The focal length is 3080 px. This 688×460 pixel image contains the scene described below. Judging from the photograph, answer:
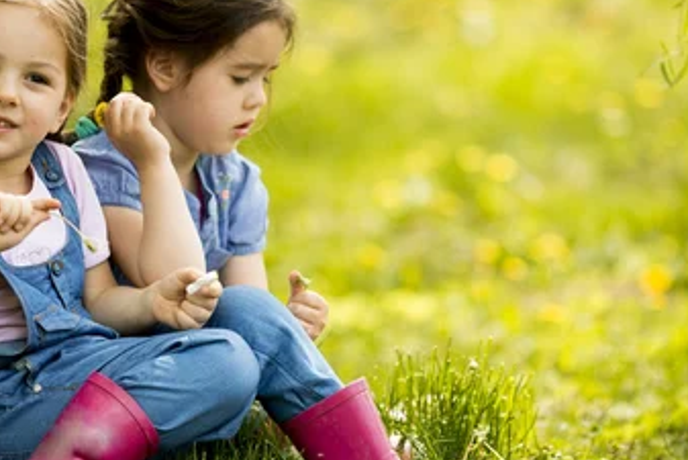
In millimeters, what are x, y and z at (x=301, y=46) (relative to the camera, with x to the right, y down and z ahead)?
(-205, -877, 14715)

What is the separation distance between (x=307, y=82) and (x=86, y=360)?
28.6 feet

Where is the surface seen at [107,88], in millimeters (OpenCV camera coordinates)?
(-465, -277, 6061)

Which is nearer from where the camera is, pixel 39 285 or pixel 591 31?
pixel 39 285

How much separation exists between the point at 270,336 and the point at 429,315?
406cm

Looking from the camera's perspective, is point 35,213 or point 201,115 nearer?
point 35,213

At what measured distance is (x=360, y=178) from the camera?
12078mm

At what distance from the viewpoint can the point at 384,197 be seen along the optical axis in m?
11.4

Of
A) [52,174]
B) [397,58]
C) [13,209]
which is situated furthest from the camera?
[397,58]

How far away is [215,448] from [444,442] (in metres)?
0.53

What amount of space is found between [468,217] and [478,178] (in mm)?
473

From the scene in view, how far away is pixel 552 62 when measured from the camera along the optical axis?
1424 cm

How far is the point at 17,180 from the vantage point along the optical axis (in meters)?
5.43

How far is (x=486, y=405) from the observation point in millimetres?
5931

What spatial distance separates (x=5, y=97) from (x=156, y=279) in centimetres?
57

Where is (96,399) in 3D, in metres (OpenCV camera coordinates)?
(-0.40, 0.28, 5.03)

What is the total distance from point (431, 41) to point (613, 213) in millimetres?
3968

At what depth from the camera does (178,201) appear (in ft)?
18.3

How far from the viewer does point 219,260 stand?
6.15 meters

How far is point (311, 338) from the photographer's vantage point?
607cm

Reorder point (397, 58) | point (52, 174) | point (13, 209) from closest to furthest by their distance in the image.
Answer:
point (13, 209) < point (52, 174) < point (397, 58)

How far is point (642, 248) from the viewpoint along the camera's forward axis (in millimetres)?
10668

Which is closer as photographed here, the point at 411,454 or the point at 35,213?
the point at 35,213
